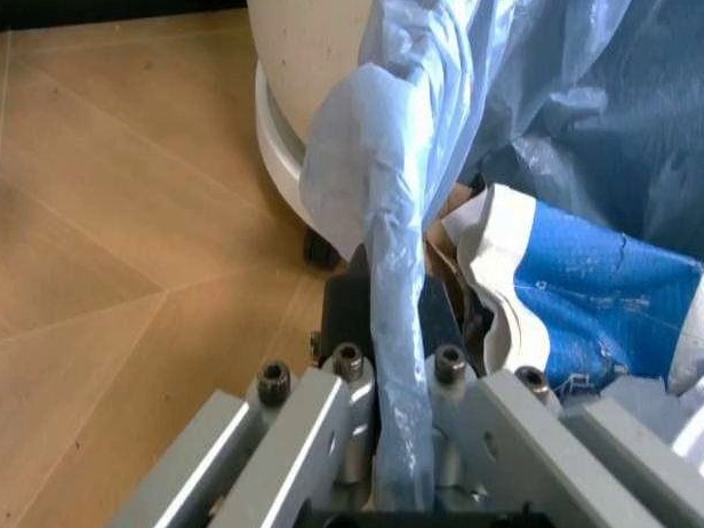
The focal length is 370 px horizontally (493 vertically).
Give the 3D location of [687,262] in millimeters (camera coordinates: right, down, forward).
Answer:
(157, -1, 173)

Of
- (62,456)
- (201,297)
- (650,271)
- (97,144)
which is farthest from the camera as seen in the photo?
(97,144)

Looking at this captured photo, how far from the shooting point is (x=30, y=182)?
49.5 cm

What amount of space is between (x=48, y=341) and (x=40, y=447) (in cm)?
9.1

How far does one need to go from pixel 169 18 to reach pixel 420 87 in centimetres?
72.0

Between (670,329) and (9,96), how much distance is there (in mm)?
794

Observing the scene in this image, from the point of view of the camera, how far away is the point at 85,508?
1.175ft

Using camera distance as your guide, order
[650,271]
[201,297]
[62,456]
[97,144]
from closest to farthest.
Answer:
[650,271], [62,456], [201,297], [97,144]

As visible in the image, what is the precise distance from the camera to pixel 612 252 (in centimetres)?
17.7

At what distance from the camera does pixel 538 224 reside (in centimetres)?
17.7

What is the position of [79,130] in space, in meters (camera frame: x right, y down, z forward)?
(-0.406, -0.149, 0.541)

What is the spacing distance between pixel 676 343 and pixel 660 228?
48mm

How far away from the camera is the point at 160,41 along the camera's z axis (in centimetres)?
64.2

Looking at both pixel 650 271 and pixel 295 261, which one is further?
pixel 295 261

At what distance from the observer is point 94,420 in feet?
1.281

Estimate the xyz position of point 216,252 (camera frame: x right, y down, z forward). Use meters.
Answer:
(-0.183, -0.012, 0.496)

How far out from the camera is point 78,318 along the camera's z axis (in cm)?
43.1

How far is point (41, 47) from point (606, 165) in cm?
79.3

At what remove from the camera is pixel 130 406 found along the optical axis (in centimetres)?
40.2

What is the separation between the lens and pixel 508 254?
7.13 inches

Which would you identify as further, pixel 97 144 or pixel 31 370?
pixel 97 144

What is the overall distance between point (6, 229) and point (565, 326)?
61.7cm
